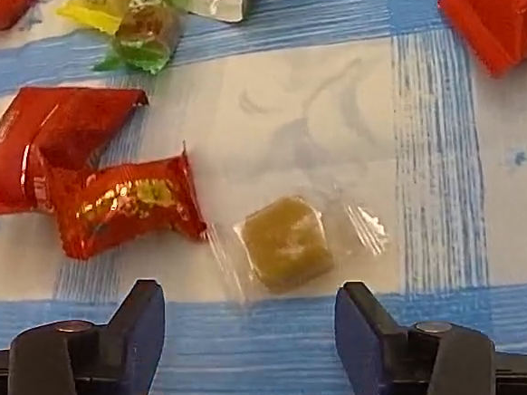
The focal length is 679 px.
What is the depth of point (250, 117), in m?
0.222
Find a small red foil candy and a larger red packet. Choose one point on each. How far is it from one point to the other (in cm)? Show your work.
Small red foil candy: pixel (129, 202), depth ≈ 19.5 cm
Larger red packet: pixel (41, 148), depth ≈ 20.6 cm
Gap across the image ≈ 3.4 cm
Depth gap = 20.6 − 19.5 = 1.1 cm
Distance = √(gap across the image² + depth gap²) = √(3.4² + 1.1²) = 3.6 cm
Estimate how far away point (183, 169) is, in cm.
21.5
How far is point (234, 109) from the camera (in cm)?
22.6
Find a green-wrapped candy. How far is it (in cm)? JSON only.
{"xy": [146, 30], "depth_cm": 24.1}
